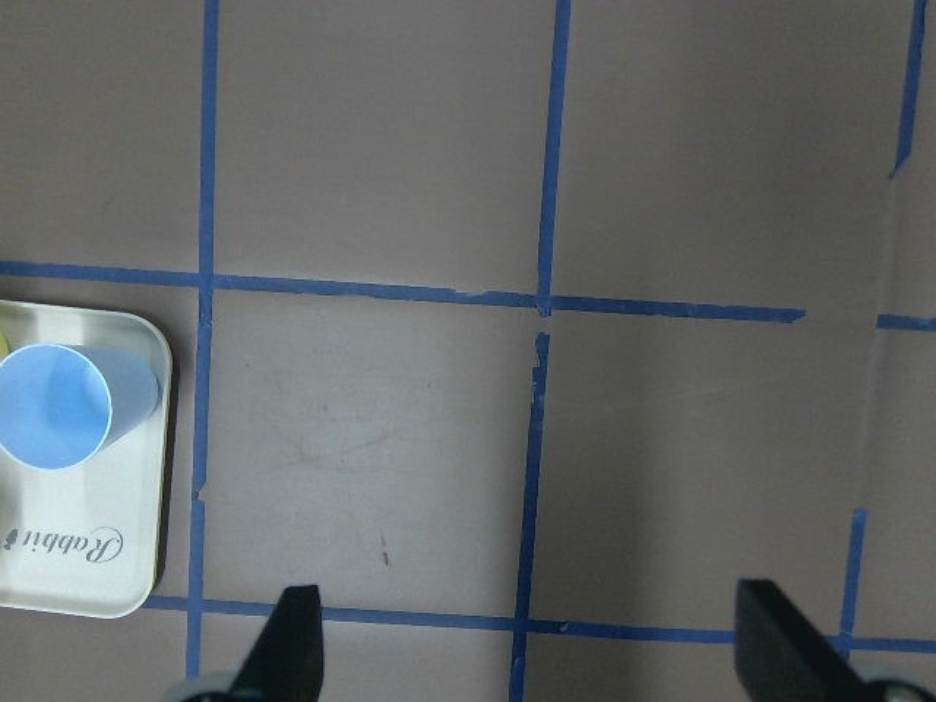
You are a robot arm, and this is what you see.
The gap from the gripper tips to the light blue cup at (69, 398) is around 42.2 cm.
